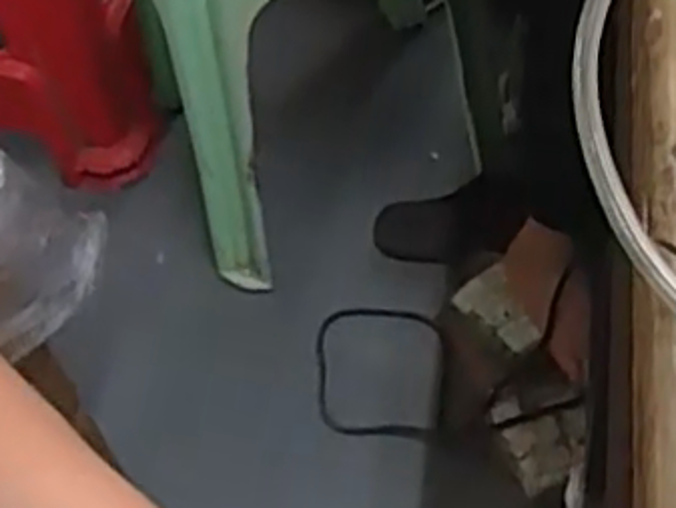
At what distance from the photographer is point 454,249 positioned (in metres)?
1.218

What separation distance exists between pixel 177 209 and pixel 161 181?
1.73 inches

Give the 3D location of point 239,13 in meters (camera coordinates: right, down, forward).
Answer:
(-0.083, -0.208, 1.011)

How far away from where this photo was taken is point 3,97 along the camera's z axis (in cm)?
130.1

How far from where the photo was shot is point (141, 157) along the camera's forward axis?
137.2 cm

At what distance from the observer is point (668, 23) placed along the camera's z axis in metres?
0.411

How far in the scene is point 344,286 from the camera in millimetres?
1257

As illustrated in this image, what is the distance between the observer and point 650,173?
1.226ft

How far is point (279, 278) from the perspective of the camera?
1.295 metres

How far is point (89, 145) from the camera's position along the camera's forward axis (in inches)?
53.67

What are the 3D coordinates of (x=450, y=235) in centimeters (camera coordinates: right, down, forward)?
(12.1, -2.0, 122.8)

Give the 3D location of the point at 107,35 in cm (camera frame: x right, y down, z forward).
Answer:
(-24.6, -23.7, 128.3)

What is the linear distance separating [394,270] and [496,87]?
28.5 centimetres

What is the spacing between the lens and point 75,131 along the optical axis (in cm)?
134.2
